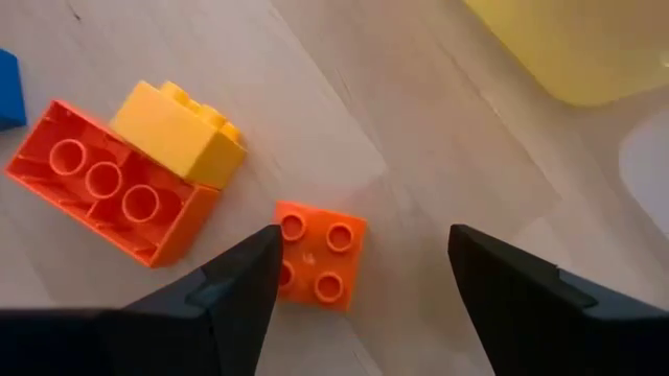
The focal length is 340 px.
[request] Is the small orange block seen at (321,233) to the gripper's left or to its right?
[reply] left
[request] how far ahead along the gripper direction is the small orange block seen at (321,233)
I need it in centimeters.
[reply] about 1.2 cm
